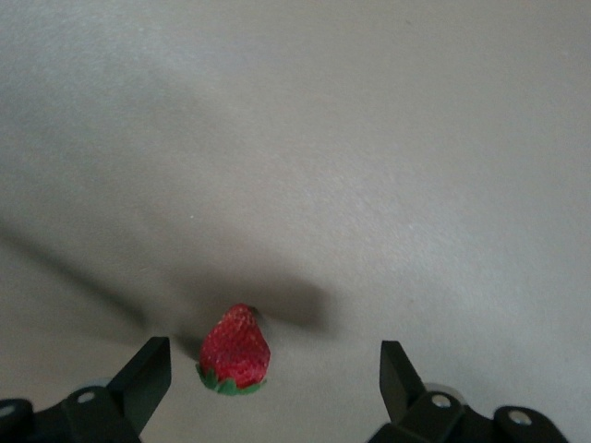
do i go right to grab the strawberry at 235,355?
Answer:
No
